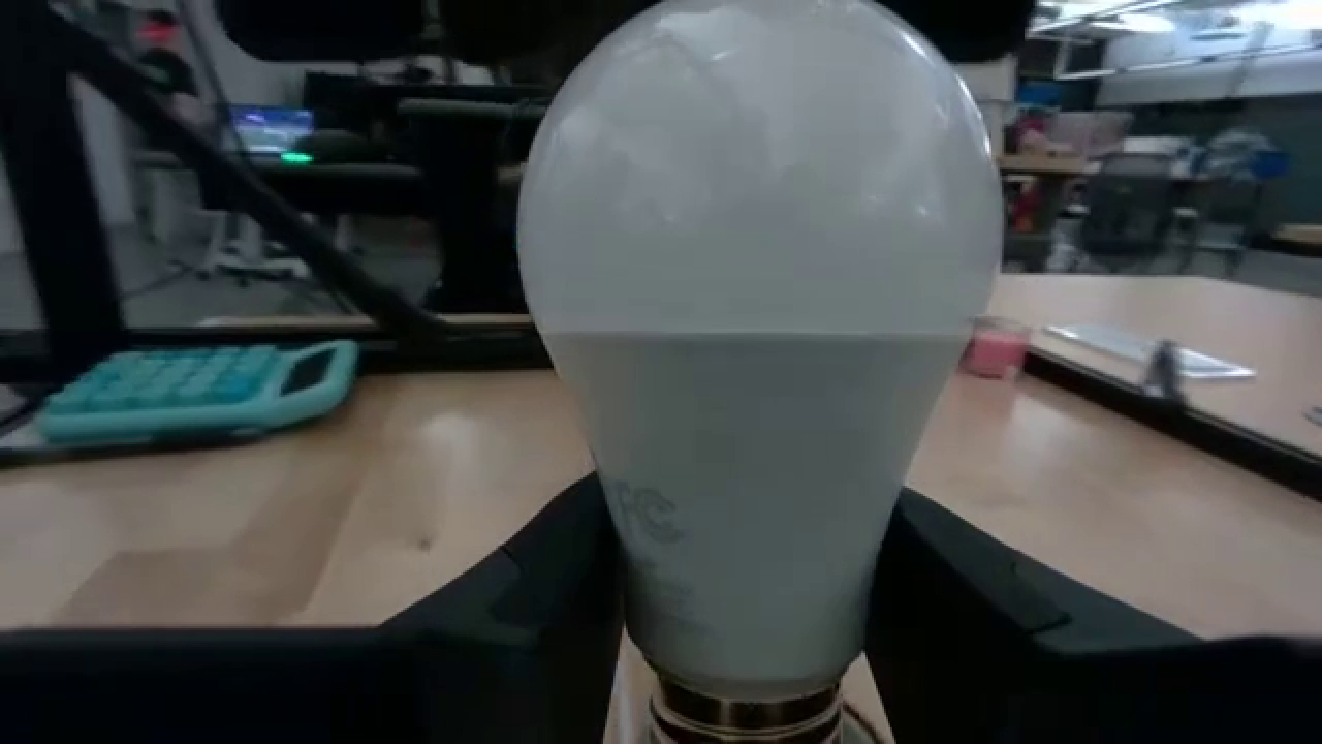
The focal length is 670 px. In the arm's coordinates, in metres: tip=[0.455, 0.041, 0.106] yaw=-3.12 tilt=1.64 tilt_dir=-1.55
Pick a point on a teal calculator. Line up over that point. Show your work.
Teal calculator: at (186, 387)
Going straight down, the gripper lands: below the picture
Error right in the picture ~ -0.287 m
Error up in the picture ~ 0.268 m
Picture right, in the arm's axes = (cos(yaw), sin(yaw)) = (cos(-3.12), sin(-3.12)) = (-1.000, -0.022)
Picture up, in the arm's axes = (-sin(yaw), cos(yaw)) = (0.022, -1.000)
Move = error right * picture right + error up * picture up = -0.287 * (-1.000, -0.022) + 0.268 * (0.022, -1.000) = (0.293, -0.262) m
New position = tip + move = (0.455, 0.041) + (0.293, -0.262) = (0.748, -0.221) m
Length of the move = sqrt(0.293**2 + (-0.262)**2) = 0.393 m
Lined up already (within 0.02 m)? 0.393 >= 0.02, so no
